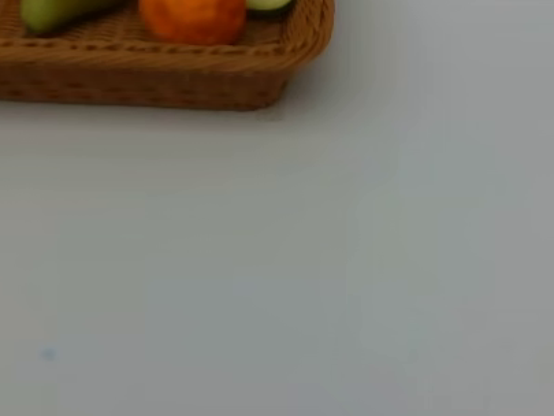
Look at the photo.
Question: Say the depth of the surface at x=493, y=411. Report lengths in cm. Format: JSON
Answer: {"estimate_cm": 41.5}

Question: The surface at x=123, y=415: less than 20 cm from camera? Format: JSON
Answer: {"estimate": false}

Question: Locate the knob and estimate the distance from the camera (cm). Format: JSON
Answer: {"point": null, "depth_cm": null}

